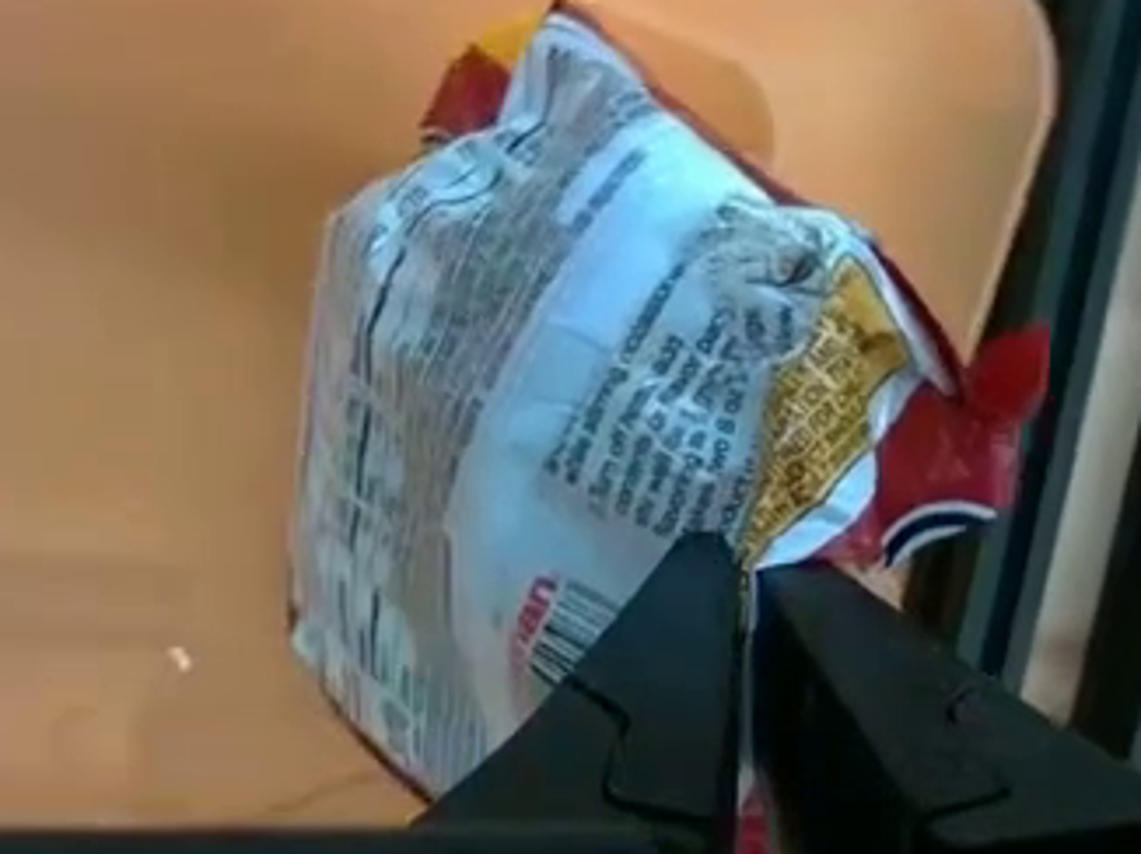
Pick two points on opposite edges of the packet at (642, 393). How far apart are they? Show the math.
Real size ≈ 7.8 cm
Opposite edges: (386, 757), (786, 190)
Size in pixels = sqrt((786 - 386)^2 + (757 - 190)^2) = 694 px
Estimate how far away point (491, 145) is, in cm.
12.8
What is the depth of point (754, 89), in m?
0.217
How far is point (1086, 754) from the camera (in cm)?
6.5
